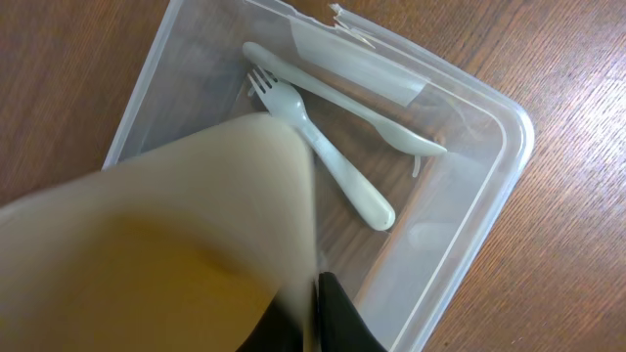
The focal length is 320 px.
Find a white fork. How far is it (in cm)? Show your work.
Pixel: (279, 96)
Edge pixels: (255, 70), (391, 225)
Size in the image = √((391 − 255)² + (225 − 70)²) = 206 px
Actual size ≈ 15.7 cm
Depth = focal length × actual size ÷ size in the image = 320 × 15.7 ÷ 206 = 24.4 cm
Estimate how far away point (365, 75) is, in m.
0.20
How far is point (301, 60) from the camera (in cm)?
24.0
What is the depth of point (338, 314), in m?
0.07
